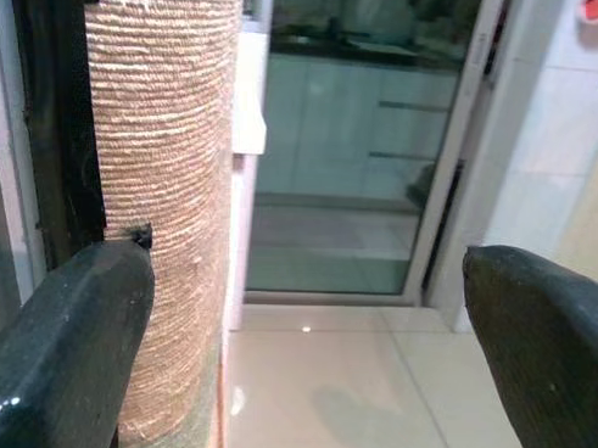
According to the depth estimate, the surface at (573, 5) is 1090 millimeters from the camera.
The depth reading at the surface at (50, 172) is 100 millimeters.
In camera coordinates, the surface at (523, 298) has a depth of 84 millimeters.
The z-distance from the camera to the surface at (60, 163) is 99 millimeters.
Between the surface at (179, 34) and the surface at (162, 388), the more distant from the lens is the surface at (162, 388).
